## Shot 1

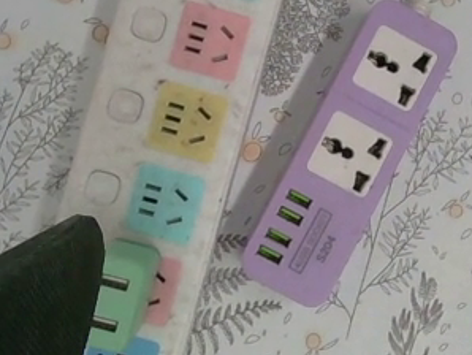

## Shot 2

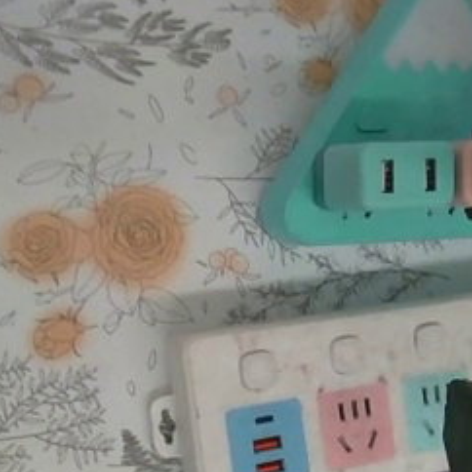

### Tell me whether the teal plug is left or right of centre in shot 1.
left

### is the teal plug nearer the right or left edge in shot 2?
right

